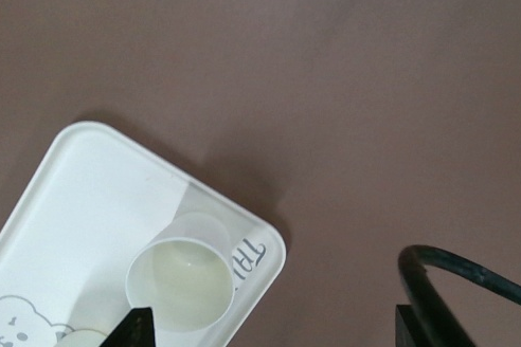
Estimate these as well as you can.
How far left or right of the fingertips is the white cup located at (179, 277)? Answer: 0.098 m left.
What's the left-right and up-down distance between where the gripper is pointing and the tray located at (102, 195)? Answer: 0.159 m left / 0.009 m up.
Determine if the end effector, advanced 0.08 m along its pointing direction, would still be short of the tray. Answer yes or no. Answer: Yes.
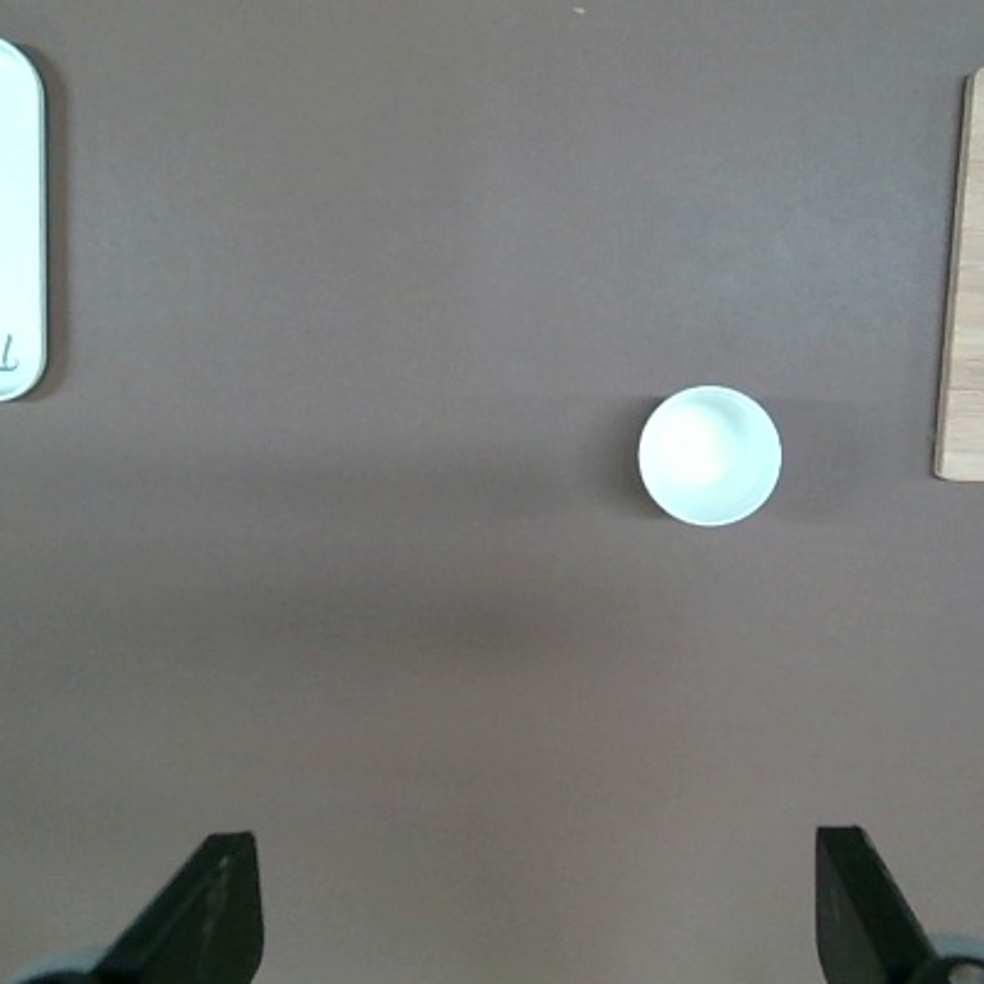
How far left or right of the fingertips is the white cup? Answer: 0.083 m right.
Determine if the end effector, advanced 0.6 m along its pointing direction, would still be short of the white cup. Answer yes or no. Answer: No.
